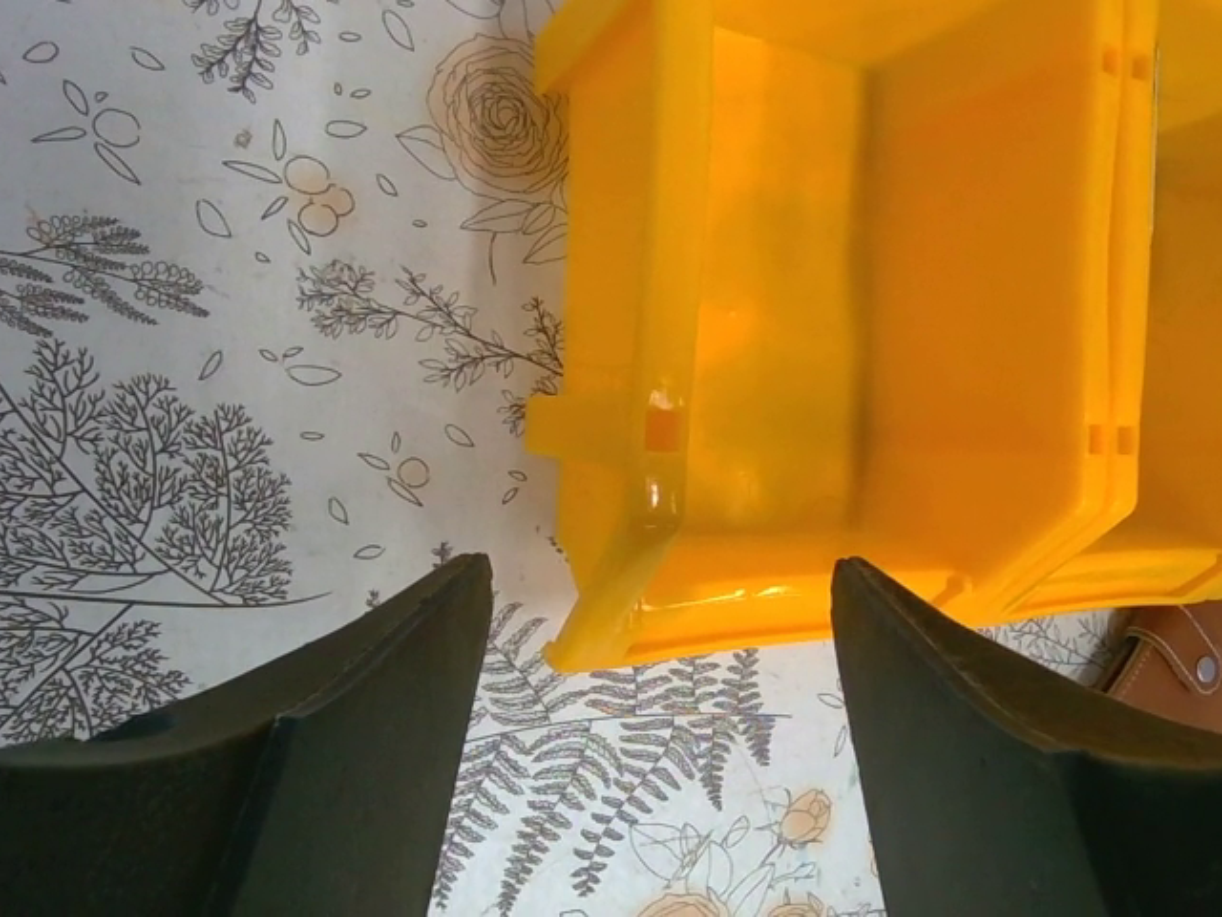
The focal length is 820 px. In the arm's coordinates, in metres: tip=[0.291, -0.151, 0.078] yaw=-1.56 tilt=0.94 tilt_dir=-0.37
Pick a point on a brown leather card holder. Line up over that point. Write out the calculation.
Brown leather card holder: at (1201, 654)
Where the gripper would land: (642, 564)
Offset right in the picture ≈ 0.251 m
Offset up in the picture ≈ -0.056 m
Picture right, in the arm's axes = (cos(yaw), sin(yaw)) = (cos(-1.56), sin(-1.56)) = (0.011, -1.000)
Picture up, in the arm's axes = (-sin(yaw), cos(yaw)) = (1.000, 0.011)
Move = offset right × picture right + offset up × picture up = 0.251 × (0.011, -1.000) + (-0.056) × (1.000, 0.011) = (-0.053, -0.252) m
Goal = tip + move = (0.291, -0.151) + (-0.053, -0.252) = (0.238, -0.403) m
Length of the move = √((-0.053)² + (-0.252)²) = 0.258 m
Lined up before moving (within 0.02 m)? 0.258 ≥ 0.02, so no
